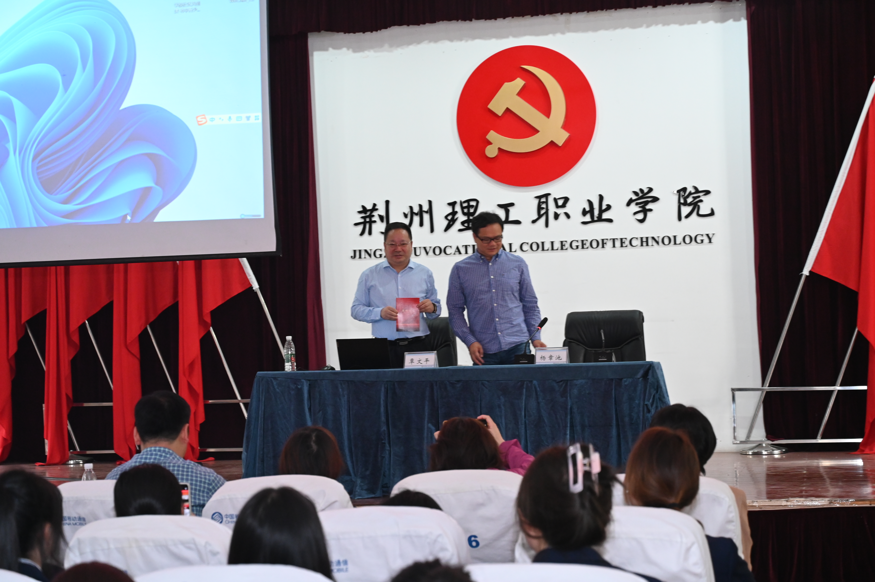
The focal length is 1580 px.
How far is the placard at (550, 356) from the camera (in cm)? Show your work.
Opposite edges: (535, 356), (569, 355)
True span ≈ 20.3 cm
Span in pixels = sqrt((569 - 535)^2 + (356 - 355)^2) = 34 px
Distance = focal length * true span / span in pixels = 1580 * 20.3 / 34 = 943.4 cm
